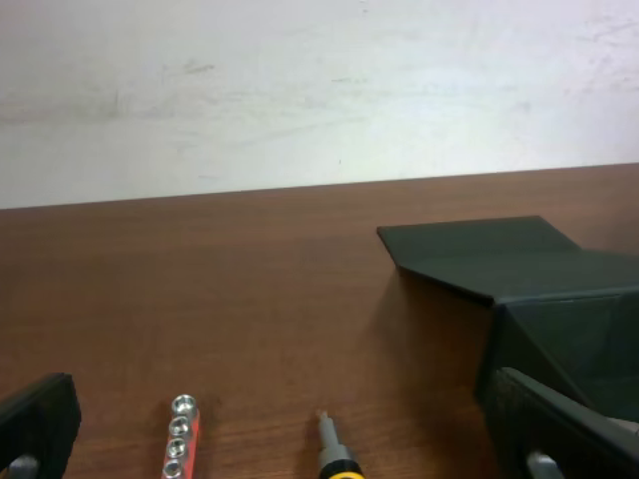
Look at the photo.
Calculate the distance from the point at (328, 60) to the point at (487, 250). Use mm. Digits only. 312
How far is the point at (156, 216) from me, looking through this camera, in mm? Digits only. 551
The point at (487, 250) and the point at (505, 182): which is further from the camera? point at (505, 182)
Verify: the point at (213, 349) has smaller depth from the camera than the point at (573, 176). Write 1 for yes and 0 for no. 1
